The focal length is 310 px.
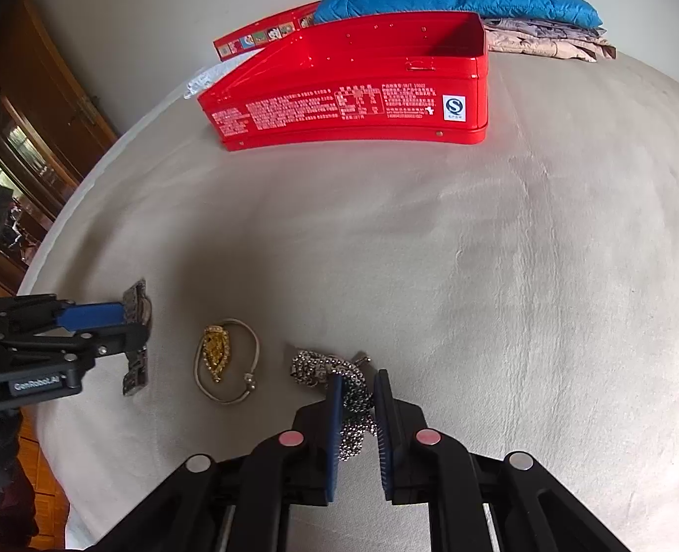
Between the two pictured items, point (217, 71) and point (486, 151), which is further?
point (217, 71)

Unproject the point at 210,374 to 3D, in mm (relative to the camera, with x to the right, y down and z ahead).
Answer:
(-70, 51, 147)

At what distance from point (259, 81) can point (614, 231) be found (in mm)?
268

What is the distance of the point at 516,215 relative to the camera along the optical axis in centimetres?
14.7

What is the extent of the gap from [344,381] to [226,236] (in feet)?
0.447

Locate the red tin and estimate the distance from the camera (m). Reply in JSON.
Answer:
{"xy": [358, 89], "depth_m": 0.184}

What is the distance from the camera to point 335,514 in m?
0.096

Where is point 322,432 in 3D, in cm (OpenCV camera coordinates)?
(-0.6, 4.5, 8.0)

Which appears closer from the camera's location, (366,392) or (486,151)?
(366,392)

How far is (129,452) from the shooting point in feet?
0.435

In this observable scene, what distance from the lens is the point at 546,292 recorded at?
12.0 cm

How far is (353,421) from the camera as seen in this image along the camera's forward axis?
0.112 metres

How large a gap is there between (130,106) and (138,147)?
1.021 metres

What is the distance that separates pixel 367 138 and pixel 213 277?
0.499 feet

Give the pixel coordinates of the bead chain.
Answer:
[346,374]

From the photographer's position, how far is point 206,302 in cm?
17.4

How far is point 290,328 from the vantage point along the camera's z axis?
0.487 feet

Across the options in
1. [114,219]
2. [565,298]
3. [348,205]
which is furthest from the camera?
[114,219]

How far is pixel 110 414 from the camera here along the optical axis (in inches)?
5.96
